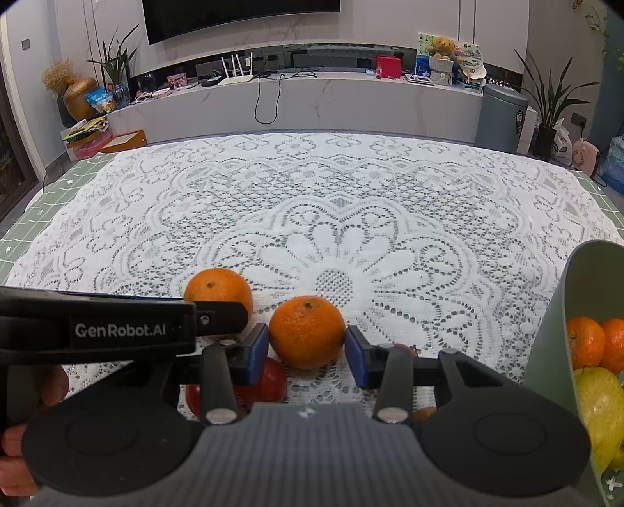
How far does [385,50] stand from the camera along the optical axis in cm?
136.9

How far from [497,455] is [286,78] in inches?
65.28

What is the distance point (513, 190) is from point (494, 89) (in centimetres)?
121.8

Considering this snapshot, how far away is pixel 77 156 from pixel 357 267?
2.35 metres

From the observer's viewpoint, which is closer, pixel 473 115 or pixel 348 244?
pixel 348 244

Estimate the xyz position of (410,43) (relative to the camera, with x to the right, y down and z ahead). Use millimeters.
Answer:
(605, -1277, 1274)

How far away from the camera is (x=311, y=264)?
9.23 inches

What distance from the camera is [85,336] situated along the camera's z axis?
2.54 inches

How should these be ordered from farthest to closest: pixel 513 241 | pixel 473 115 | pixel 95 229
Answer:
pixel 473 115 > pixel 95 229 > pixel 513 241

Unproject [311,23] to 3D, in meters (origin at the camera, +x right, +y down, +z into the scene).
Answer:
(0.021, -1.380, 1.268)

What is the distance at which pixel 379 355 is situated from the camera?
0.10 metres

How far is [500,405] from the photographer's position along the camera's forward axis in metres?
0.05

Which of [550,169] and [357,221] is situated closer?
[357,221]

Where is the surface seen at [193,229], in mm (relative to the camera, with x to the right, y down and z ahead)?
(-116, -33, 280)

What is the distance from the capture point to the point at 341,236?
25.6cm

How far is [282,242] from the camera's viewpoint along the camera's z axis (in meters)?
0.26

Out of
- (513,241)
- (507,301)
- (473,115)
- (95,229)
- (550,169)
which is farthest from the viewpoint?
(473,115)

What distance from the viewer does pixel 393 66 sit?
1.30 m

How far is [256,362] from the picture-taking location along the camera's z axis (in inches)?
4.13

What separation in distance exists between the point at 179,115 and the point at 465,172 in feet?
5.71

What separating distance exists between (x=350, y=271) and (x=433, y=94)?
4.985 feet

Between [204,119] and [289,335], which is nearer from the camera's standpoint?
[289,335]

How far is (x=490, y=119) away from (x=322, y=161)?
1.33 metres
